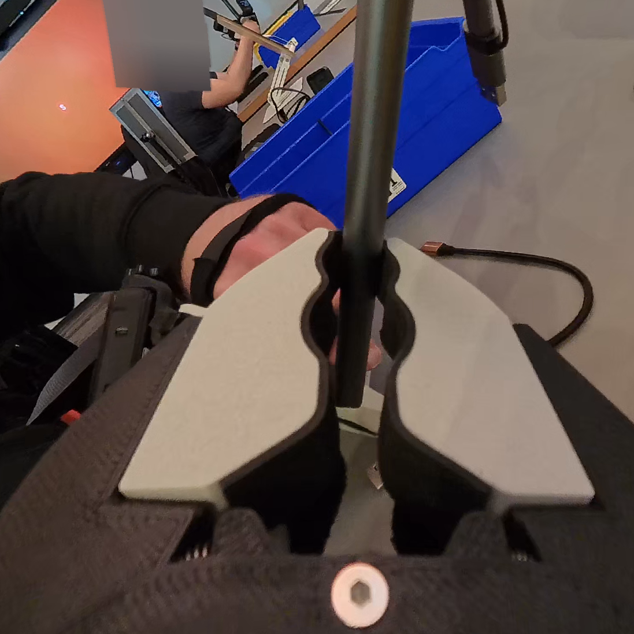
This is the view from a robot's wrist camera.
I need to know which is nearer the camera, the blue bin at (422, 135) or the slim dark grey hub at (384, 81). The slim dark grey hub
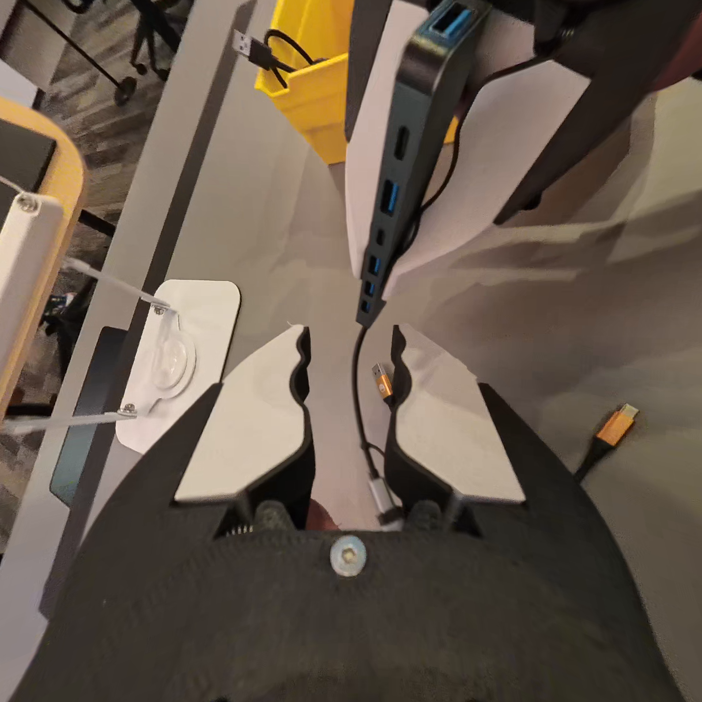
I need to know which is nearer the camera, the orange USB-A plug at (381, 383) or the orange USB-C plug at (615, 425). The orange USB-C plug
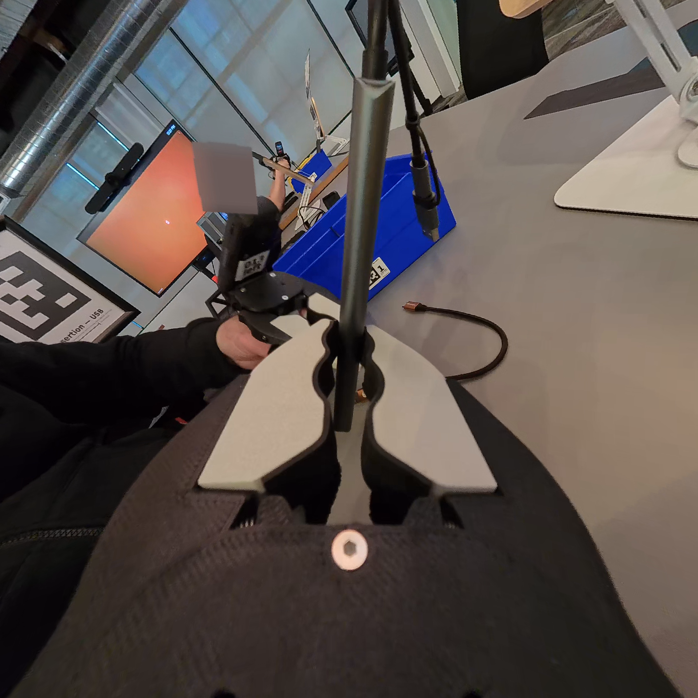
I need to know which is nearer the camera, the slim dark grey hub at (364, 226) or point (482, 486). Point (482, 486)
